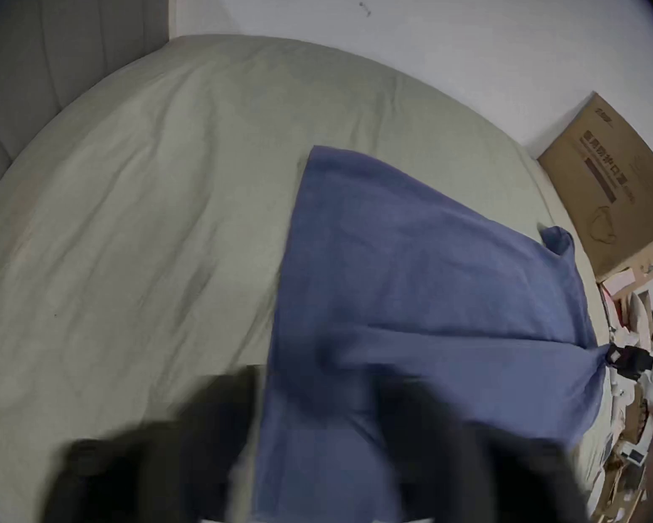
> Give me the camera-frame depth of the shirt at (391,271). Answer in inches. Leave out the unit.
7.3
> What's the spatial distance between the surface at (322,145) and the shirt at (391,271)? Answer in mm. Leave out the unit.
161
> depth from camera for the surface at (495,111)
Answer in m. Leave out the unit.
0.642
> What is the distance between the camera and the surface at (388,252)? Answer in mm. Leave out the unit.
193
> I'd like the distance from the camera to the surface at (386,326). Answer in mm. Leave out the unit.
158
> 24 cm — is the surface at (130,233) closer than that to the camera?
Yes.
